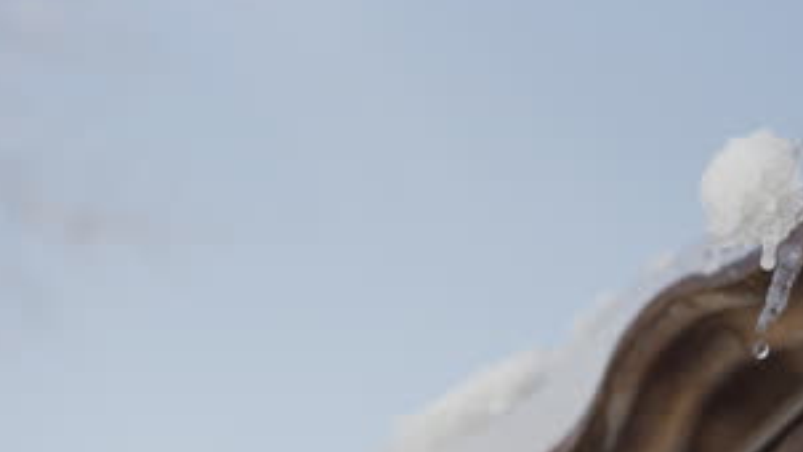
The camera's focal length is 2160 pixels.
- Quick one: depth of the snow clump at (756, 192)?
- ~109.2cm
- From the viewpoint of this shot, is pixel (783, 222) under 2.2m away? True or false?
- true
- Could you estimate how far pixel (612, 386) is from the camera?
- ~112.7cm
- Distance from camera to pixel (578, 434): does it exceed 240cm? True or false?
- false
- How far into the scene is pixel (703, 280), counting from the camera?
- ~108.6cm
